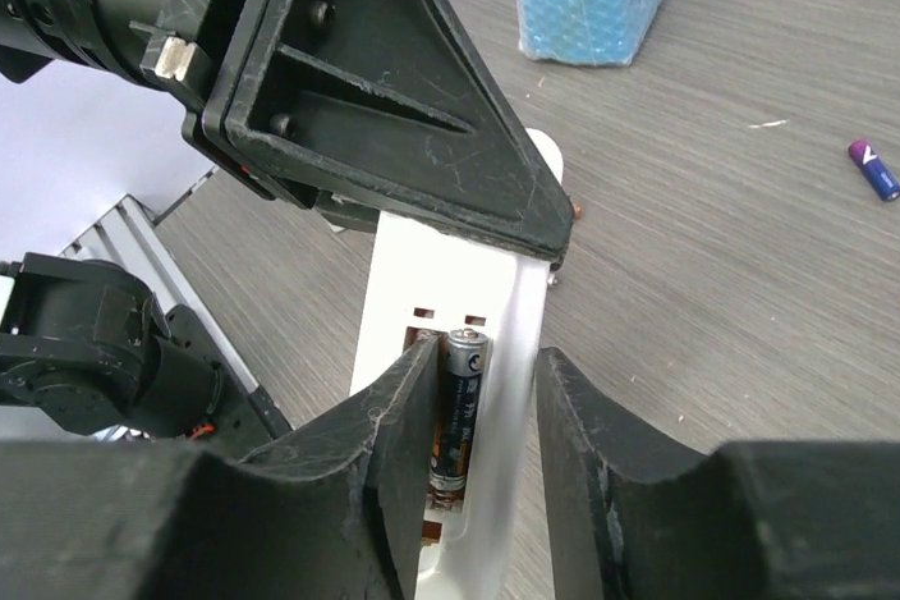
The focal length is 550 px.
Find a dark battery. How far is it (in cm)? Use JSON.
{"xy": [464, 343], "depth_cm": 13.8}
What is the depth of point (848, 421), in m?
0.276
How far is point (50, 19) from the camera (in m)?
0.149
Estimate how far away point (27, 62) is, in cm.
18.7
